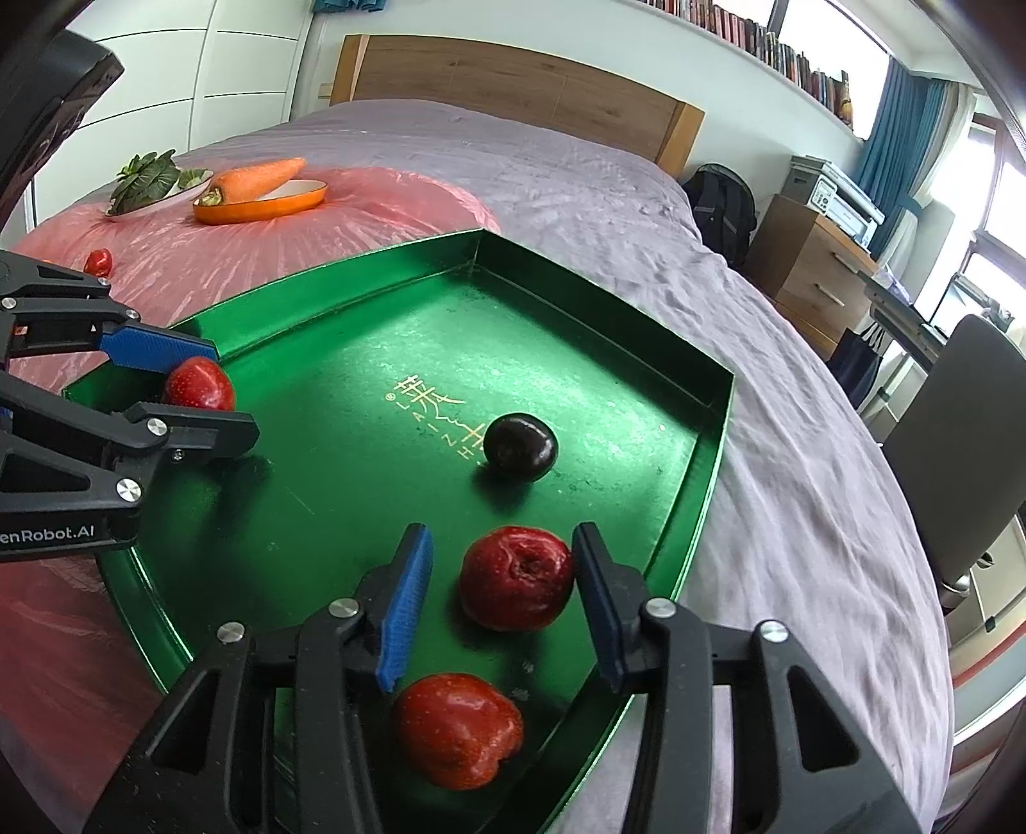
I'm about to grab the dark plum. How wide is it? (Unit: cm)

2.9 centimetres.

From this vantage point, how far off is the dark plum? (Unit: cm)

14.6 centimetres.

